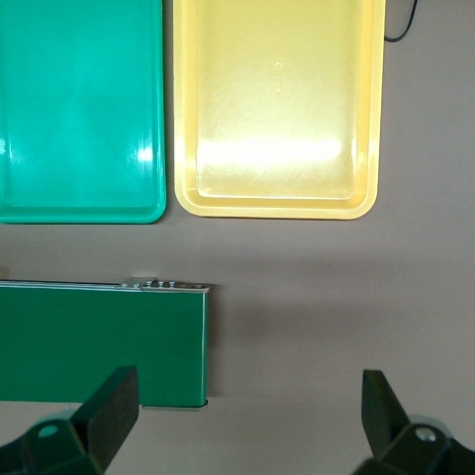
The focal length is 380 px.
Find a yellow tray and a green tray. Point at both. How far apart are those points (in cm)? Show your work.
Yellow tray: pixel (279, 76), depth ≈ 50.8 cm
Green tray: pixel (63, 73), depth ≈ 50.8 cm
Difference in the image plane ≈ 28.9 cm
Depth difference = 50.8 - 50.8 = 0.0 cm
Straight-line distance = sqrt(difference in the image plane^2 + depth difference^2) = sqrt(28.9^2 + 0.0^2) = 28.9 cm
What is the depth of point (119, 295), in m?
0.471
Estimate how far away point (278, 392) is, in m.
0.556
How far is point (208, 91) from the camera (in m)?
0.510
